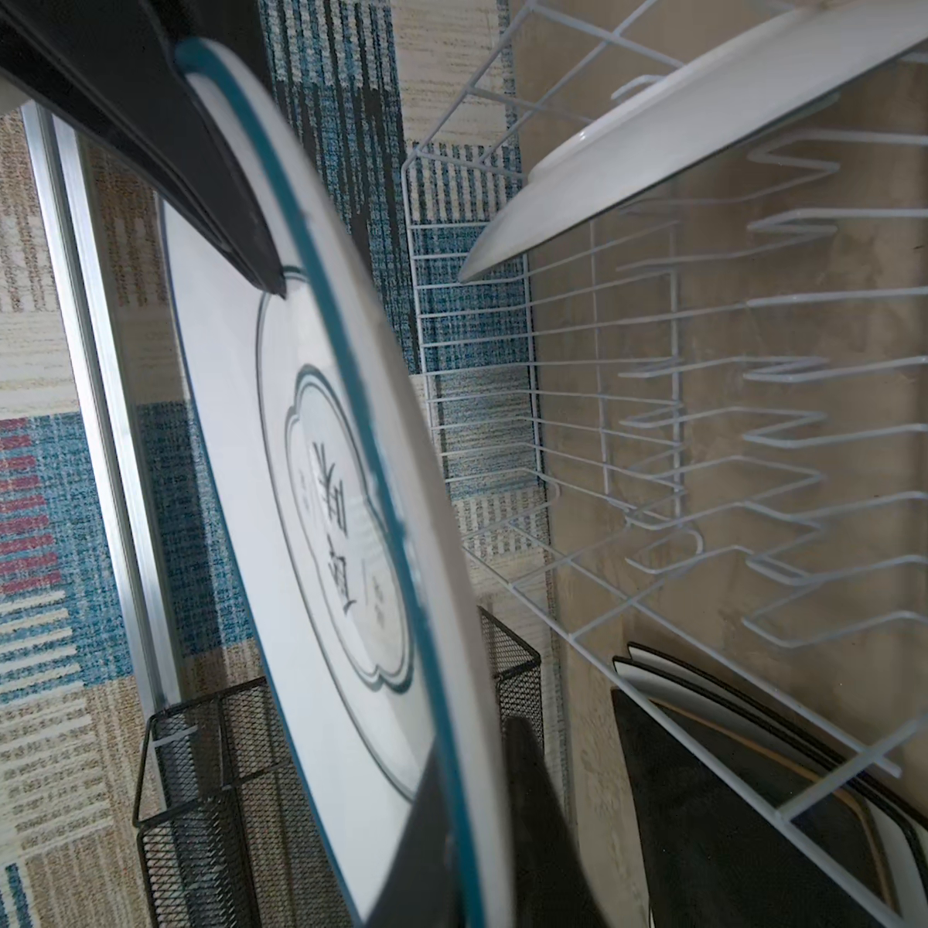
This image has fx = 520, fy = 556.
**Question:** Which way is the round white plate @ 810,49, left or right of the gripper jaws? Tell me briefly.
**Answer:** For the round white plate @ 810,49, it's right.

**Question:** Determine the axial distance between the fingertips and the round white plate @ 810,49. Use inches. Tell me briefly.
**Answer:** Around 3.7 in to go.

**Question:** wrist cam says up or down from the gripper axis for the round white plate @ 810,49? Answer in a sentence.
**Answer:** Shift up, then it points at the round white plate @ 810,49.

